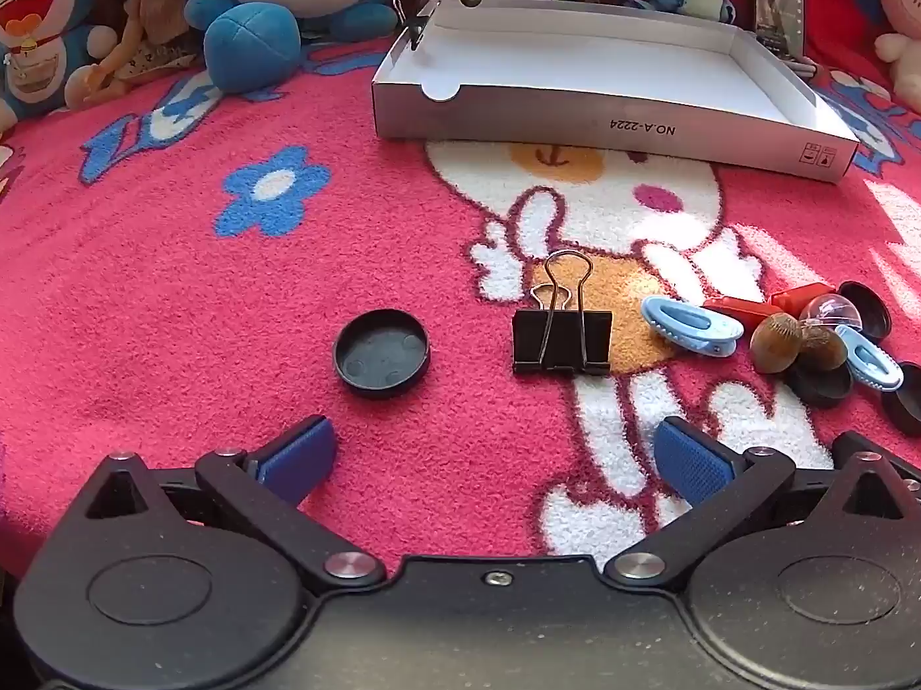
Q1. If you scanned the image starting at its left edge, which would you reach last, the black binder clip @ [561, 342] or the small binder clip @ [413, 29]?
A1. the black binder clip

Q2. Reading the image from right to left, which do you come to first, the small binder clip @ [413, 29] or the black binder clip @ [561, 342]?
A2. the black binder clip

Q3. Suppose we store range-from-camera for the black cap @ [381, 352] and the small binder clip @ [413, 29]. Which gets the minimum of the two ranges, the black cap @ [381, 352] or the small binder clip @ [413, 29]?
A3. the black cap

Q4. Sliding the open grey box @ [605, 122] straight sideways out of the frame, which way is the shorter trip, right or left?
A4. right

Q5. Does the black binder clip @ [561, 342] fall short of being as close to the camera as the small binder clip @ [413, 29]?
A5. no

